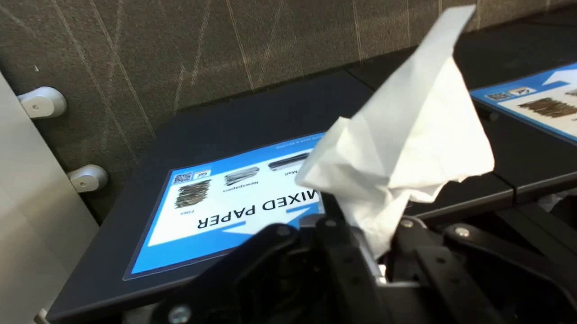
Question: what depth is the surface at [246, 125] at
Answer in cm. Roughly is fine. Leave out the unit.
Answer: 64

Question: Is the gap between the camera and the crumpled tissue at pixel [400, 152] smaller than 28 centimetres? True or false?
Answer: true

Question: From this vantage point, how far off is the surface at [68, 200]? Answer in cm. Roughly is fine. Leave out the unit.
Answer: 91

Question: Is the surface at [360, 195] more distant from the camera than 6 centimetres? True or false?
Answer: true

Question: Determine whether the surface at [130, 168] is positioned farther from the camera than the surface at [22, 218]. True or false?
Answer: true

